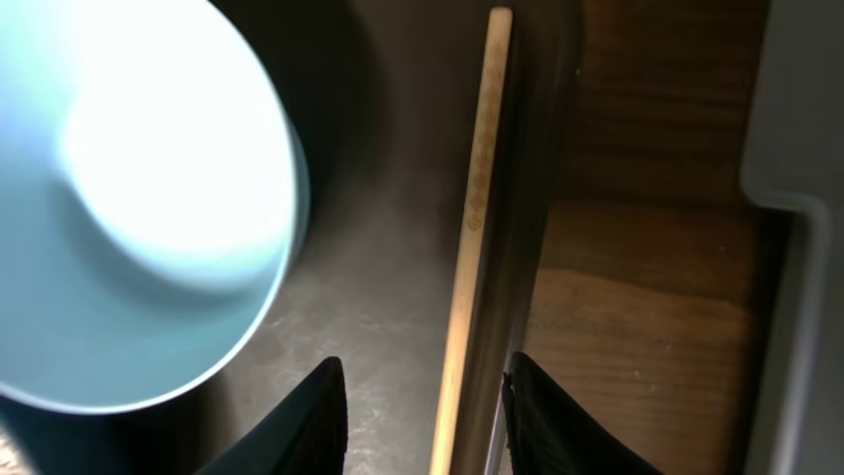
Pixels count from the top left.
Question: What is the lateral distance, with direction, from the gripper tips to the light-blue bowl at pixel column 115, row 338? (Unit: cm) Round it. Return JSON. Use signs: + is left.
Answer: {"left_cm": 10}

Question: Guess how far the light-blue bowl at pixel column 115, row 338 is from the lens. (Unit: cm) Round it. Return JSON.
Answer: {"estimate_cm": 14}

